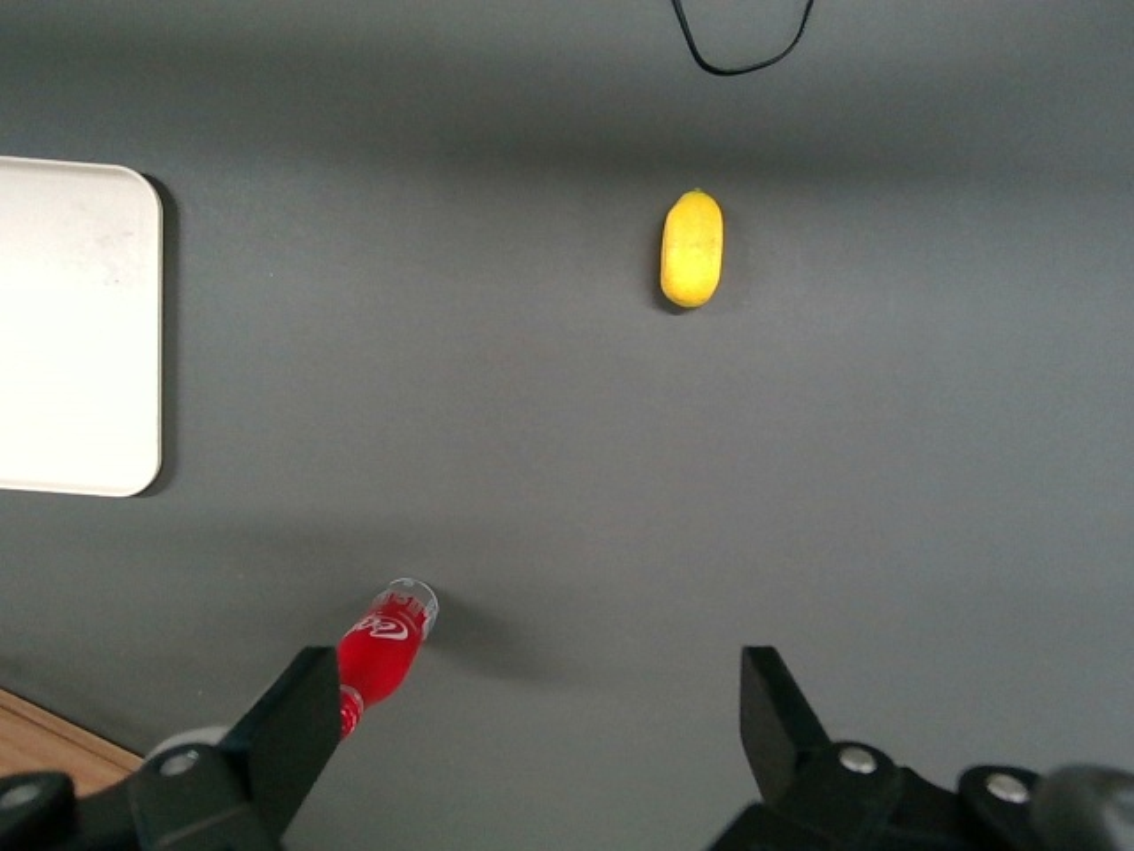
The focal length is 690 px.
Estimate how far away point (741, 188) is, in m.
0.558
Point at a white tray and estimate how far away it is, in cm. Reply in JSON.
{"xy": [71, 327], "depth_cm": 56.2}
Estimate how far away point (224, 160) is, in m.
0.550
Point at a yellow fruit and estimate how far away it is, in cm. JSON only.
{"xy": [691, 249], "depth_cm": 51.7}
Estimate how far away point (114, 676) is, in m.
0.598
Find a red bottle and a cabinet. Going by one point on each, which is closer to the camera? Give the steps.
Red bottle: pixel (381, 649), depth: about 47.3 cm
Cabinet: pixel (34, 738), depth: about 57.4 cm
Comparison: 47.3 < 57.4
Closer to the camera: red bottle
